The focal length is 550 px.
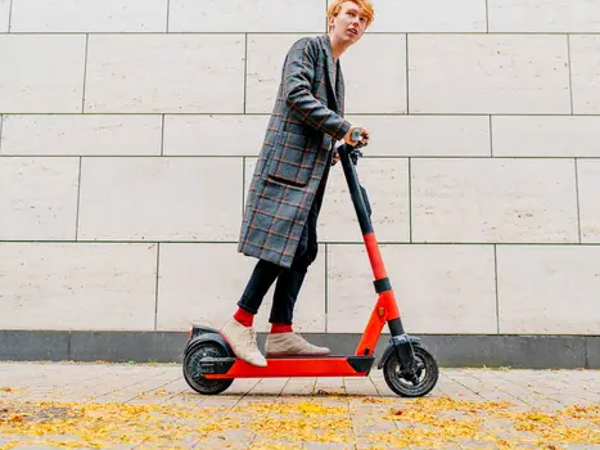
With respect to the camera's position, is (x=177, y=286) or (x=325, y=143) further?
(x=177, y=286)

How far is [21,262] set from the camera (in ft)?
14.3

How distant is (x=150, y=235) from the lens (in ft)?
14.2

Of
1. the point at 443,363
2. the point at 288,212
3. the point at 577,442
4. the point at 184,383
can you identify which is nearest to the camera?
the point at 577,442

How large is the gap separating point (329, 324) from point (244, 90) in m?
1.95

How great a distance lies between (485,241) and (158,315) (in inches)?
100

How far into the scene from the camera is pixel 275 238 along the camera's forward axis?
2824 millimetres

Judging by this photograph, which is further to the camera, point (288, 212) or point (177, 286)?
point (177, 286)

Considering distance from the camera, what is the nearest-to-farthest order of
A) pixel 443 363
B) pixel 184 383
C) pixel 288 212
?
1. pixel 288 212
2. pixel 184 383
3. pixel 443 363

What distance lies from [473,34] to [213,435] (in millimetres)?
3668

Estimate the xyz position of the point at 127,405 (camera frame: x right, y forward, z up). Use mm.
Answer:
(-800, 2638, -841)

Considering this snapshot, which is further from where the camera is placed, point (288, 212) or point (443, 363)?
point (443, 363)

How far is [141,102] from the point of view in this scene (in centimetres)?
447

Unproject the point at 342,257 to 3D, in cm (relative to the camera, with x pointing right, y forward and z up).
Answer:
(32, 419, -25)

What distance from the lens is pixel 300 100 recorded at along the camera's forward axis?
112 inches

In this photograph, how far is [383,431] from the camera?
2174 millimetres

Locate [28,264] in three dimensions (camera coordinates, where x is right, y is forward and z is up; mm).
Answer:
(-2077, 4362, -299)

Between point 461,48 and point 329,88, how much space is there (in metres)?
1.85

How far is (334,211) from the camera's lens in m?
4.25

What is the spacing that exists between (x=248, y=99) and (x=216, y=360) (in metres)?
2.27

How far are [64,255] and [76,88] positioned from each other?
4.39ft

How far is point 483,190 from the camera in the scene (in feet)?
13.8

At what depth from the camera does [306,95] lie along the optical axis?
286 cm
